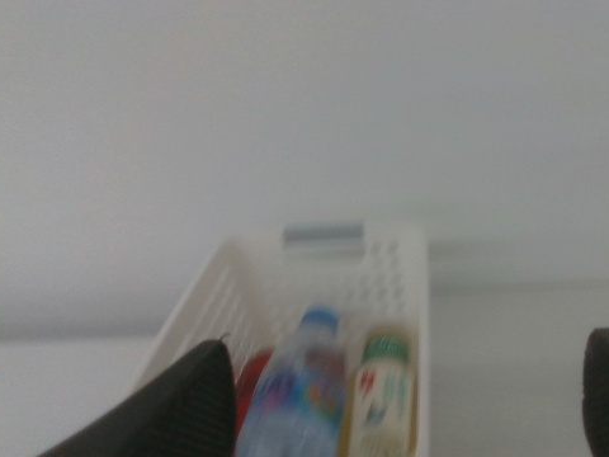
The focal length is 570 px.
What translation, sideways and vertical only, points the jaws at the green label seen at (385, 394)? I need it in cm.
left 0.8 and down 20.5
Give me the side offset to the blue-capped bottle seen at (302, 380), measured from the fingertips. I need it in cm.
left 7.1
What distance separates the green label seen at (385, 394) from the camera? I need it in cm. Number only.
44.2
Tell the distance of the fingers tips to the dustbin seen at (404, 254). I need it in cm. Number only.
39.6
